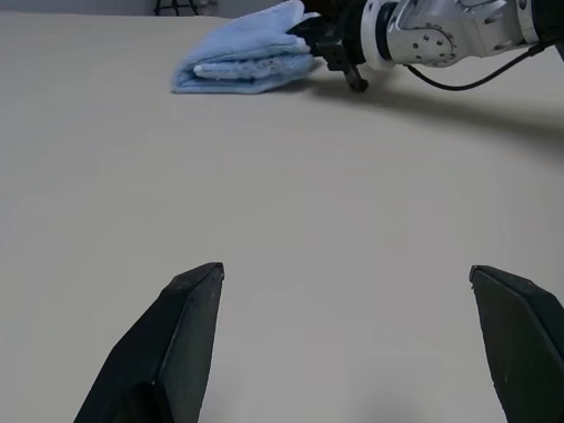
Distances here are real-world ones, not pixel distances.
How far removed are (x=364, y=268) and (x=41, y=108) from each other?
1.526 feet

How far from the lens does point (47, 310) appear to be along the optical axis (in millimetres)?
264

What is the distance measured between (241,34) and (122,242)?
318 mm

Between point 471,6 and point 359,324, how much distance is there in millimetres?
284

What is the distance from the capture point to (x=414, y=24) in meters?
0.40

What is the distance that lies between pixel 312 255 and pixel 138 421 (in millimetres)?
216

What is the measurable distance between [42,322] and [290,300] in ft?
0.47

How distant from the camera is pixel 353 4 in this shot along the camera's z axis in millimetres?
451

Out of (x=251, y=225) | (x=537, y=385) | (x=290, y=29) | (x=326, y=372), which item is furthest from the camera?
(x=290, y=29)

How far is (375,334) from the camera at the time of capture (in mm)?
230

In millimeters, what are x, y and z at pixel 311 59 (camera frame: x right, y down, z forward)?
(34, -172, 505)

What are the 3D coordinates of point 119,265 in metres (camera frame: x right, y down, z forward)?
(-0.107, 0.036, 0.291)

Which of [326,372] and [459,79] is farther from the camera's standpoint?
[459,79]

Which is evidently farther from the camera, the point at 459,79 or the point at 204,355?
the point at 459,79

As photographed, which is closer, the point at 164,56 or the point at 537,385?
the point at 537,385

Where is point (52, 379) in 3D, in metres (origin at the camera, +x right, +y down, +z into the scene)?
(-0.116, 0.085, 0.223)

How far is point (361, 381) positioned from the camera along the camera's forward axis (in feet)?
0.68

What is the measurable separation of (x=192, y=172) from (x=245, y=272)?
141 mm

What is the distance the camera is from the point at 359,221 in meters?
0.31

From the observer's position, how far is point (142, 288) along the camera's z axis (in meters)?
0.27

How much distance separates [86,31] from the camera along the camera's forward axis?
2.823 ft

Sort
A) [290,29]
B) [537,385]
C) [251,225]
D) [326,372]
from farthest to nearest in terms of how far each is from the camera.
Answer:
1. [290,29]
2. [251,225]
3. [326,372]
4. [537,385]

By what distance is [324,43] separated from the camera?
0.46 meters
